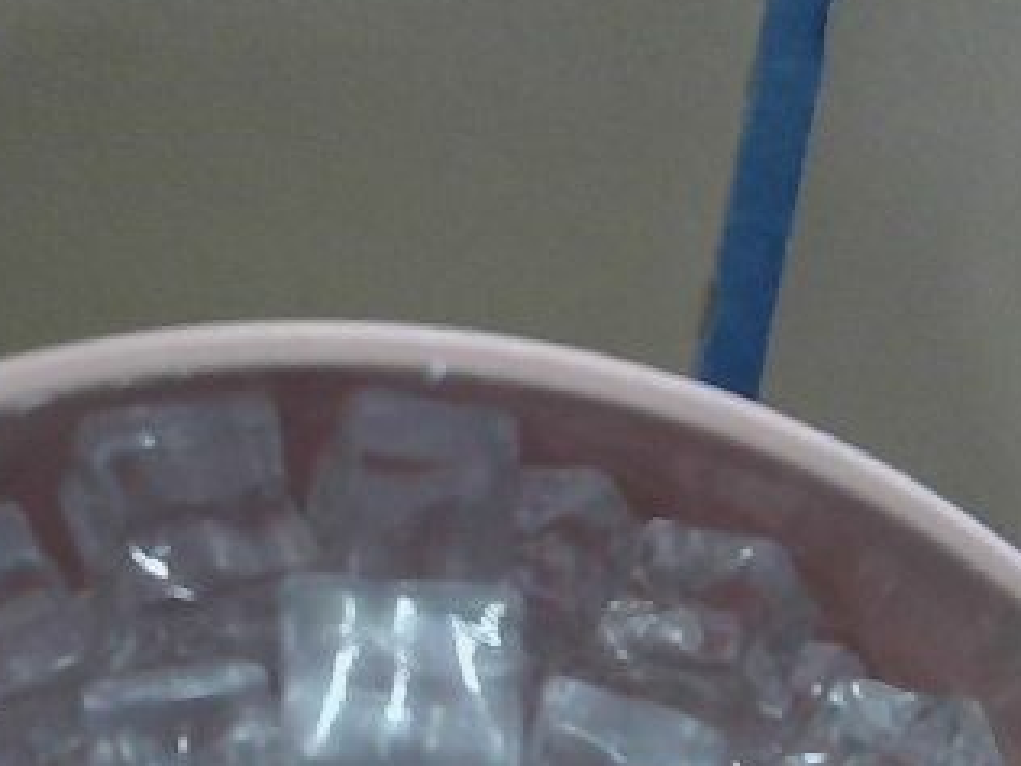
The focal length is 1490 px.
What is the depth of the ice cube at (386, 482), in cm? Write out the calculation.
Actual size ≈ 2.2 cm
Edge pixels: (315, 480), (516, 488)
Apparent size = sqrt((516 - 315)^2 + (488 - 480)^2) = 201 px
Depth = focal length * actual size / apparent size = 1490 * 2.2 / 201 = 16.3 cm
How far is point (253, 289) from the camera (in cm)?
21.6
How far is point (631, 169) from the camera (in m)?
0.217
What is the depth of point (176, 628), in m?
0.163
